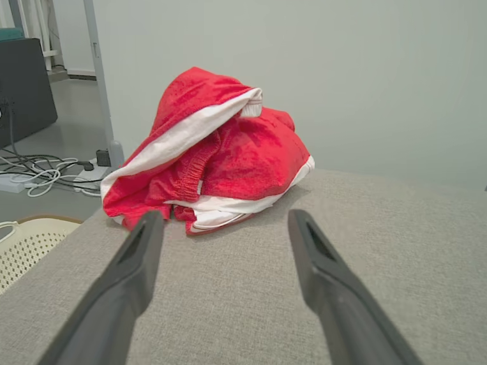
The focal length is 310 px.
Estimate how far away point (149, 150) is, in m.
0.323
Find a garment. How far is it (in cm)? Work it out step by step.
Location: (220, 159)
Opposite edges: (151, 129), (265, 208)
Size in pixels = √((265 - 151)² + (208 - 129)²) = 139 px
True size ≈ 14.3 cm
Distance = focal length · true size / size in pixels = 310 · 14.3 / 139 = 31.9 cm
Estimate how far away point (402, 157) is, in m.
0.719
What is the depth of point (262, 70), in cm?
71.5
